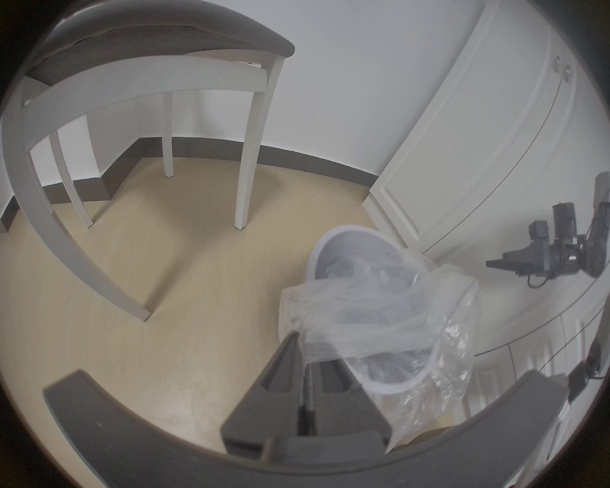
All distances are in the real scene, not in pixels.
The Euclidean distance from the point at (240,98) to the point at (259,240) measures 54.3 centimeters.
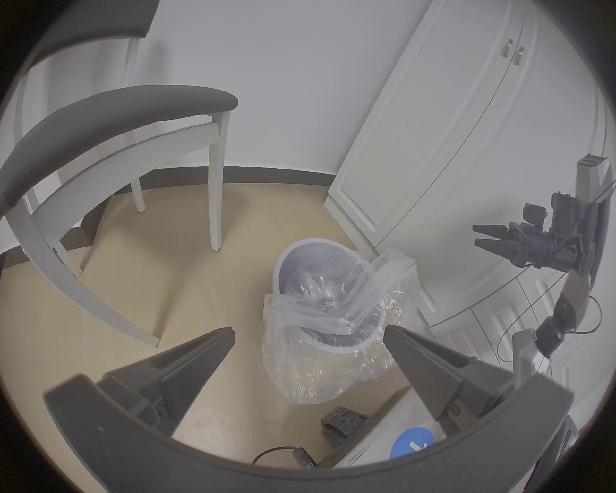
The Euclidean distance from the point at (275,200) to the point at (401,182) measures 56.6 centimeters.
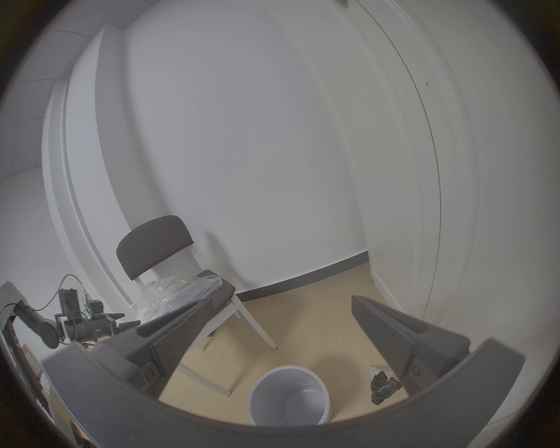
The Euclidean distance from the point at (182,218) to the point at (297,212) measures 71.1 centimeters.
